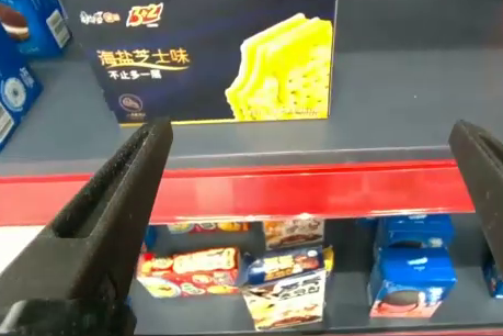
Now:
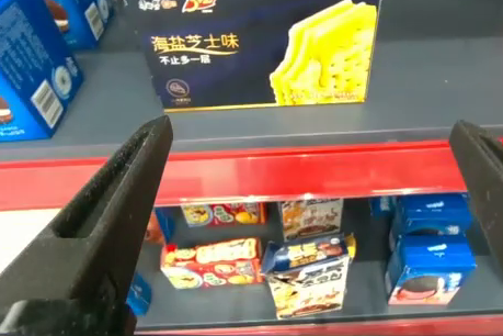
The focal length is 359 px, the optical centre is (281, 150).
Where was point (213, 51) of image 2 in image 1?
[163, 66]
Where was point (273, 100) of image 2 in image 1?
[231, 116]
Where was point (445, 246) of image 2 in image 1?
[426, 260]
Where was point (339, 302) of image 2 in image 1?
[318, 314]
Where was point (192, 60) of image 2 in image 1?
[142, 75]
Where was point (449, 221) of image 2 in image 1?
[432, 233]
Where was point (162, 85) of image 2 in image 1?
[115, 99]
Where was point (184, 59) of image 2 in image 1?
[134, 74]
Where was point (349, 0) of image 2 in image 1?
[301, 15]
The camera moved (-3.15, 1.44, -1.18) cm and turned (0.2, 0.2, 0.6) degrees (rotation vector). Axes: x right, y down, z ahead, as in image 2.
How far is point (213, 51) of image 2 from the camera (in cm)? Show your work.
Same point in image 1: (163, 66)
Lens distortion: small
Without the rotation = (163, 66) rotated by (-0.2, -0.2, -0.6) degrees = (161, 68)
Disparity in x = 161 - 213 = -52 px
Pixels from centre = 161 - 281 = -120 px
Depth = (focal length * move right - pixels from centre * move ahead) / disparity = (359 * (-3.15) - (-120) * (-1.18)) / (-52) = (-1130.85 - 141.6) / (-52) = -1272.45 / (-52) = 24.5 cm
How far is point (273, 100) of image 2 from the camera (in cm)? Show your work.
Same point in image 1: (231, 116)
Lens distortion: small
Without the rotation = (231, 116) rotated by (-0.2, -0.2, -0.6) degrees = (229, 118)
Disparity in x = 229 - 273 = -44 px
Pixels from centre = 229 - 281 = -52 px
Depth = (focal length * move right - pixels from centre * move ahead) / disparity = (359 * (-3.15) - (-52) * (-1.18)) / (-44) = (-1130.85 - 61.36) / (-44) = -1192.21 / (-44) = 27.1 cm
